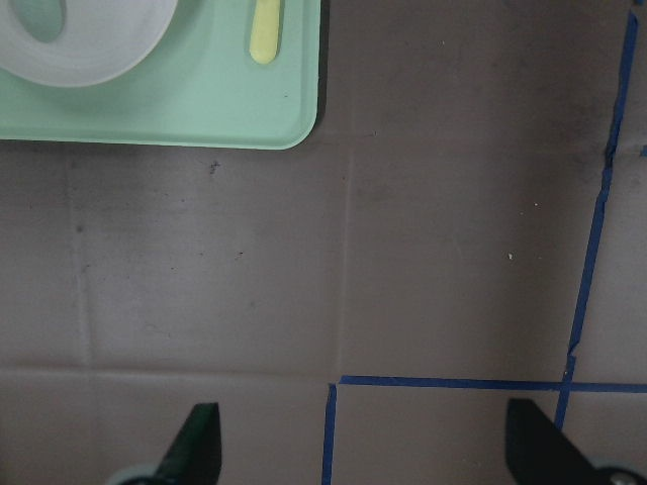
Identify whether the end effector should move up or down in the wrist image to point at the plate at <106, 35>.
up
L/R offset to the plate at <106, 35> from the tips? In millimeters, please.
195 left
Is the gripper going to be short of the plate at <106, 35> even after moving 200 millimetres in the direction it points? True or false?
true
